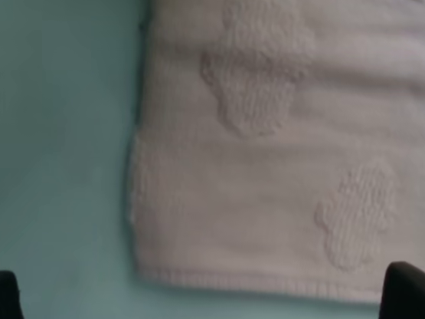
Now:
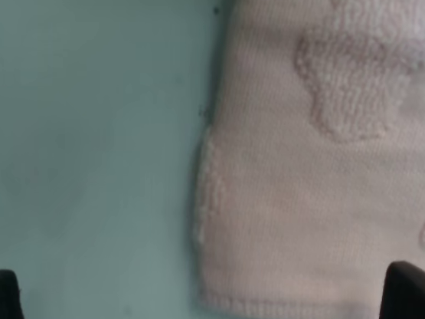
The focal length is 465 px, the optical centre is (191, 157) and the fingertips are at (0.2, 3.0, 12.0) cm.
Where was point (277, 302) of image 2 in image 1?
[197, 271]
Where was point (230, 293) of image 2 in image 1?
[158, 265]
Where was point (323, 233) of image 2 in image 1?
[235, 213]
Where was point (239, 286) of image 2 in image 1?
[165, 259]
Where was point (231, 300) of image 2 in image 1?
[159, 271]
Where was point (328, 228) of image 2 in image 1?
[238, 208]
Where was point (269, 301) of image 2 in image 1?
[191, 271]
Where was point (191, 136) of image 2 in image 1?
[122, 130]
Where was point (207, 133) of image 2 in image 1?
[135, 130]
